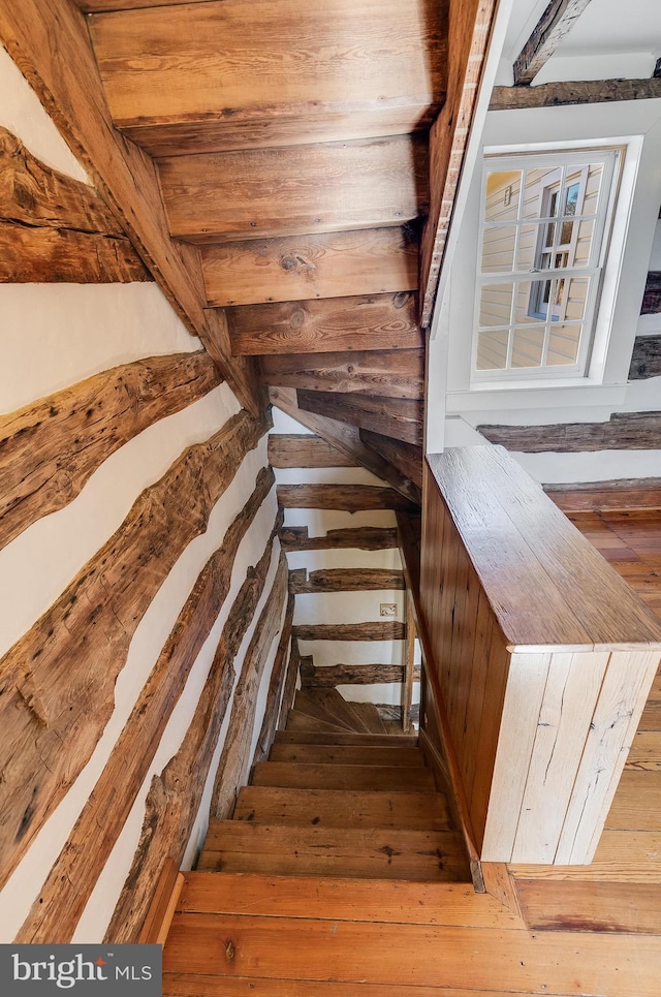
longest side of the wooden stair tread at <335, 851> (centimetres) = 80
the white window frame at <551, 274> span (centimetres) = 110
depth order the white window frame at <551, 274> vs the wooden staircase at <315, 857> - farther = white window frame
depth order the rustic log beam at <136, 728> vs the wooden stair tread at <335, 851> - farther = wooden stair tread
